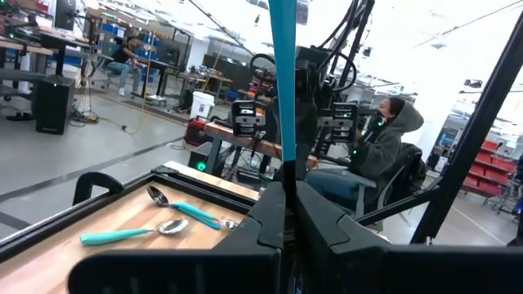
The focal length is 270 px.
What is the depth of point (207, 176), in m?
0.87
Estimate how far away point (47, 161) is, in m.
2.38
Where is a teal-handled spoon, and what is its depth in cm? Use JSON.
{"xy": [91, 239], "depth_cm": 44.5}
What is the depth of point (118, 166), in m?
2.69
